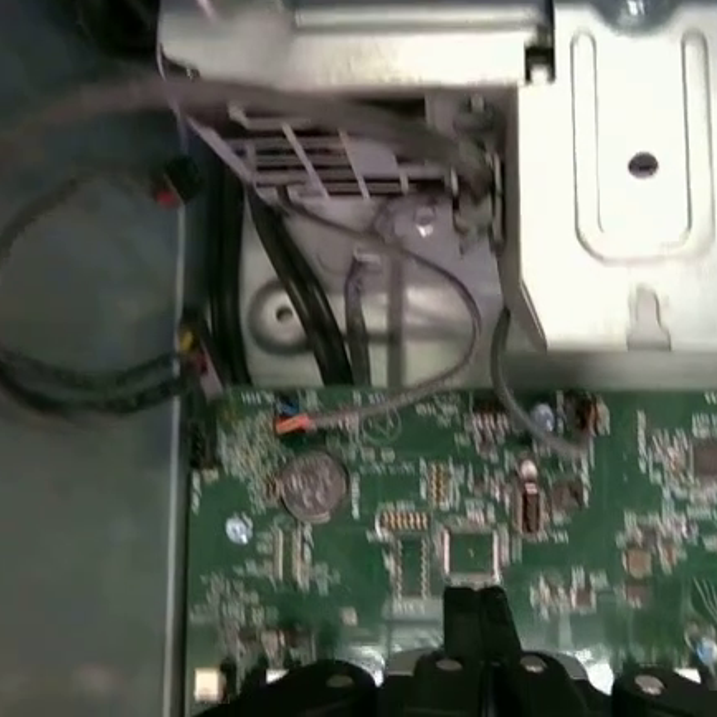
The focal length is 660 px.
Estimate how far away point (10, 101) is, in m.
0.11
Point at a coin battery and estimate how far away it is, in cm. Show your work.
Pixel: (313, 488)
Opposite edges: (291, 515), (333, 456)
Span in the image = sqrt((333 - 291)^2 + (515 - 456)^2) = 72 px
Actual span: about 2.2 cm
Distance from the camera = focal length * actual span / span in the image = 660 * 2.2 / 72 = 20.2 cm
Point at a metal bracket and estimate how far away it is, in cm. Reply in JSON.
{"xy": [638, 205], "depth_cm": 12.5}
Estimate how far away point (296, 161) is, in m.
0.18
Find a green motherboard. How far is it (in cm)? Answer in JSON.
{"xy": [432, 537], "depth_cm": 20.2}
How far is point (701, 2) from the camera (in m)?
0.13
